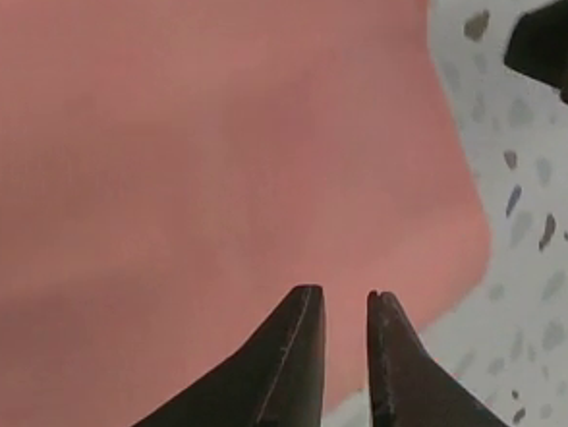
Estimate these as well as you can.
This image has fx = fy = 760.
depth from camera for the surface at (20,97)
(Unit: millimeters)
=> 212 mm
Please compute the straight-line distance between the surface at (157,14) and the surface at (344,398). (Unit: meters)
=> 0.149 m
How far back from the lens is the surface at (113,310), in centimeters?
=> 22.5 cm
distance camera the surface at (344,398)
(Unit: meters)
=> 0.279 m
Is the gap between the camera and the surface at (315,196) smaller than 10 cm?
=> no
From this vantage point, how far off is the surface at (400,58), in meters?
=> 0.284 m
